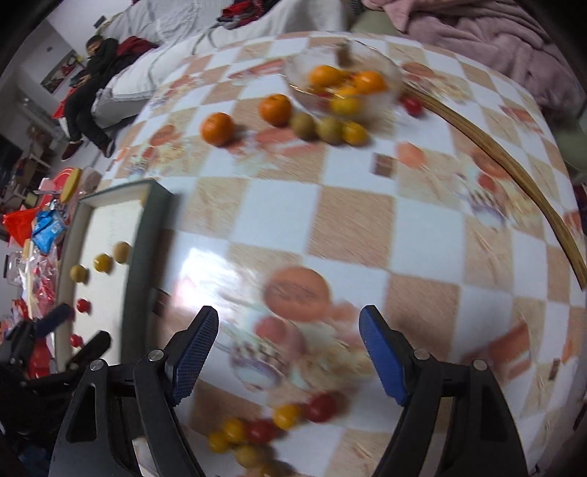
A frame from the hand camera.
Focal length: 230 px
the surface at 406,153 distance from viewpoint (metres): 0.178
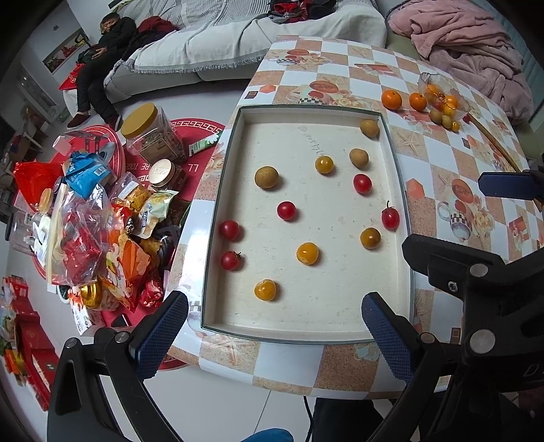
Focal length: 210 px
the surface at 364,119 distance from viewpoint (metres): 0.257
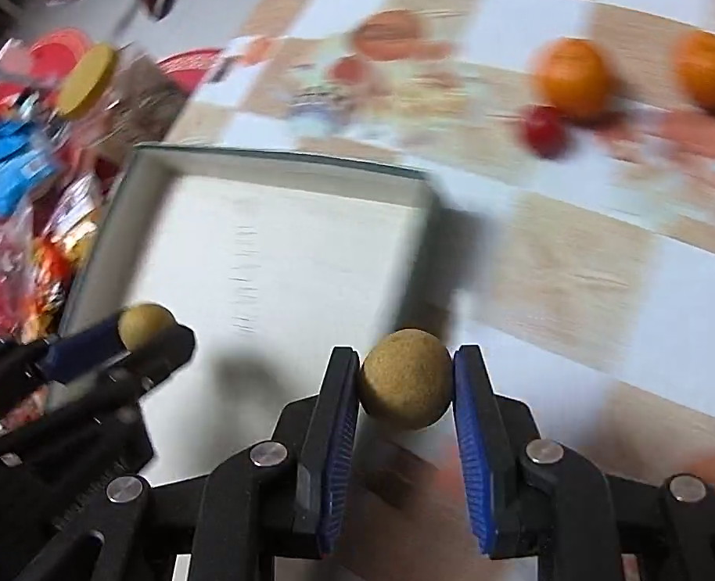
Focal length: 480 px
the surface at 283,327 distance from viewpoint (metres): 0.234
